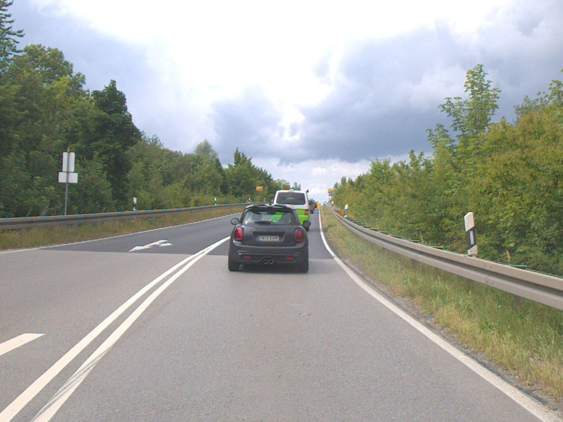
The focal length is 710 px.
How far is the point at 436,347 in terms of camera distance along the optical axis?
7.42 m

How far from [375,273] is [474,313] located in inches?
250

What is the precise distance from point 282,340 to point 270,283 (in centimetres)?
530

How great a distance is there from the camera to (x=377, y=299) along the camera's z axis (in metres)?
11.1

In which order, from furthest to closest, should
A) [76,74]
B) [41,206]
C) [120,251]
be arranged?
[76,74] → [41,206] → [120,251]

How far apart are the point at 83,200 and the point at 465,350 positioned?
1045 inches

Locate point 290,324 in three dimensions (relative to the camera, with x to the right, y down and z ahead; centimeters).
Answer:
(11, 136, 889)

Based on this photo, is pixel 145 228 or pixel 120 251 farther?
pixel 145 228

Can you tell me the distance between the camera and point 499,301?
9.22m

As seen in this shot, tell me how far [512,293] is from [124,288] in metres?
6.50

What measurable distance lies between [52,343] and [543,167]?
334 inches

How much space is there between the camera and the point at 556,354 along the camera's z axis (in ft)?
21.2

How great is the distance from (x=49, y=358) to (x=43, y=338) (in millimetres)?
1194

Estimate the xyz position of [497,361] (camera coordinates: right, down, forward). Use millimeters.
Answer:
(2047, 1363, 6668)

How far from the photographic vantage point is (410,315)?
953cm

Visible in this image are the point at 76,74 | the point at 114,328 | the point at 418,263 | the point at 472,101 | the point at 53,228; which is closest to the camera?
the point at 114,328

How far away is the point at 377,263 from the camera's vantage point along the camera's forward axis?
15.9 m

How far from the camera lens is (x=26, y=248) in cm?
2003

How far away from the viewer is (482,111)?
19409 mm

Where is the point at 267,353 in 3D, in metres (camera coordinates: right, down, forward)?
(-0.14, 1.36, 7.10)

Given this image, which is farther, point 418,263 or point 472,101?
point 472,101

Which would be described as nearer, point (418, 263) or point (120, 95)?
point (418, 263)

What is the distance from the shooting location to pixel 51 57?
4675 centimetres
